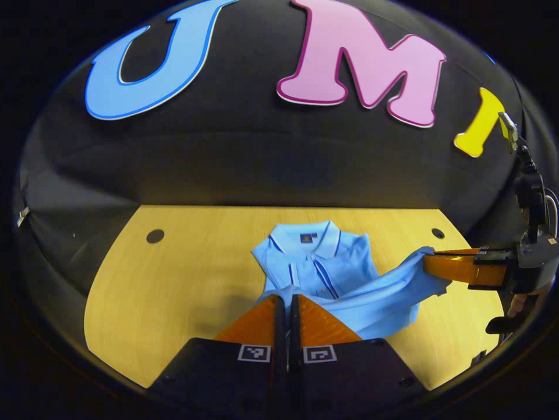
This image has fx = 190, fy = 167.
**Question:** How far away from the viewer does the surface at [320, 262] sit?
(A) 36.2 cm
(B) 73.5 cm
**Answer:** A

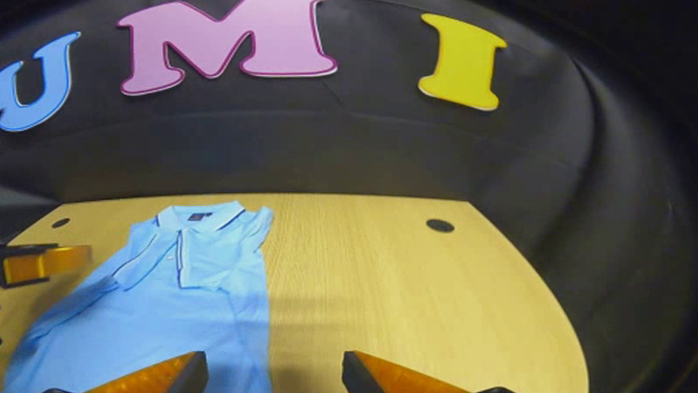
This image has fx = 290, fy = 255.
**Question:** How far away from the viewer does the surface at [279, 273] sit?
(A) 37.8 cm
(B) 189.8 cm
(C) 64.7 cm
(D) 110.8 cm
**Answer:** A

